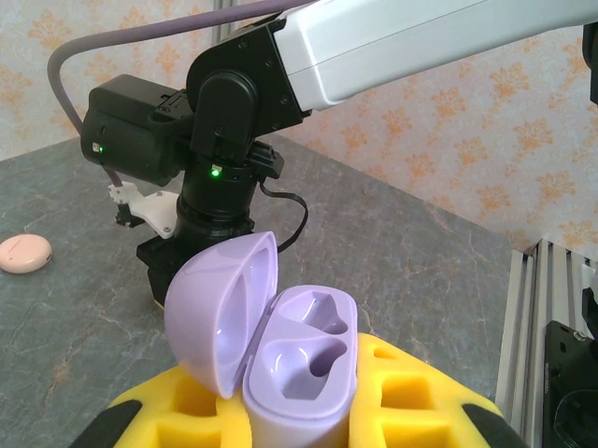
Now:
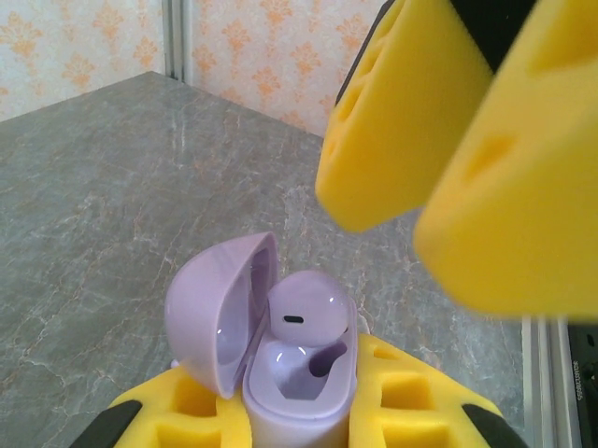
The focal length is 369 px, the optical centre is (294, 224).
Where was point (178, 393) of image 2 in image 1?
on the gripper
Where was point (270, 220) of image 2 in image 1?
[292, 229]
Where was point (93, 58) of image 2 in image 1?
hidden
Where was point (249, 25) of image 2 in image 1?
hidden
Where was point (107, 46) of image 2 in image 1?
[164, 77]
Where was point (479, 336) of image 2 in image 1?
[464, 335]
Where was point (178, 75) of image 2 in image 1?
hidden
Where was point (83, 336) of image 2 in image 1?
[143, 305]
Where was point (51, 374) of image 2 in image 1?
[120, 329]
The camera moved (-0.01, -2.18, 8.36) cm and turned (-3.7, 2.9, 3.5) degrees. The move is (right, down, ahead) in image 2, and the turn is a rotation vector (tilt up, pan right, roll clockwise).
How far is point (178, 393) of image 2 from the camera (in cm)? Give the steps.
Match in image 1: it moves with the camera, so can't triangulate
Depth ≈ 6.5 cm
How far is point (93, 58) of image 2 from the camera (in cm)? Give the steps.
Match in image 1: hidden, so can't triangulate
Depth ≈ 59.2 cm
